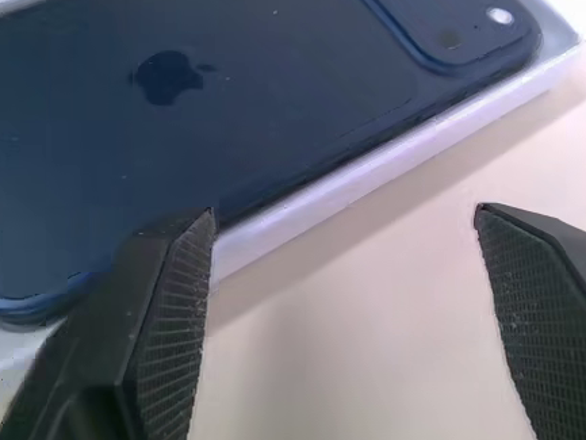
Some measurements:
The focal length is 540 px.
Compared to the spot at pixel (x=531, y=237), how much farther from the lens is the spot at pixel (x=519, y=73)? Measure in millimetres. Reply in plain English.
The extra depth of the spot at pixel (x=519, y=73) over the spot at pixel (x=531, y=237) is 89 millimetres.
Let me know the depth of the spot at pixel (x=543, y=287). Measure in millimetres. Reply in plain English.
The spot at pixel (x=543, y=287) is at a depth of 75 millimetres.
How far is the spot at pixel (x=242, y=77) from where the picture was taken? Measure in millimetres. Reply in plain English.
From the viewpoint of this photo, the spot at pixel (x=242, y=77) is 138 millimetres away.
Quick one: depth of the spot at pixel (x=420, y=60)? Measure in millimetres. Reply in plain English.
The spot at pixel (x=420, y=60) is at a depth of 154 millimetres.
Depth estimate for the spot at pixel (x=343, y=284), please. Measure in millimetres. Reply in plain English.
In camera coordinates, the spot at pixel (x=343, y=284) has a depth of 142 millimetres.
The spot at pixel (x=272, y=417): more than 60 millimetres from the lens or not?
yes
